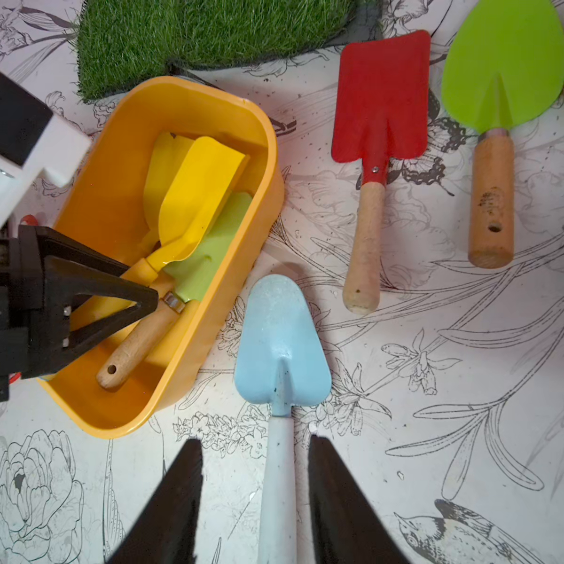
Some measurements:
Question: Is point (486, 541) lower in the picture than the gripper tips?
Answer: Yes.

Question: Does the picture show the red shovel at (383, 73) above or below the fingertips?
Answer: The red shovel at (383, 73) appears above the fingertips in the picture.

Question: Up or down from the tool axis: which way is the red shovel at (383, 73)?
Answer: Move up.

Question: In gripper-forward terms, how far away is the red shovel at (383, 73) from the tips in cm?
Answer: About 22.0 cm.

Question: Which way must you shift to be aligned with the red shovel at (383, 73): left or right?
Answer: For the red shovel at (383, 73), it's right.

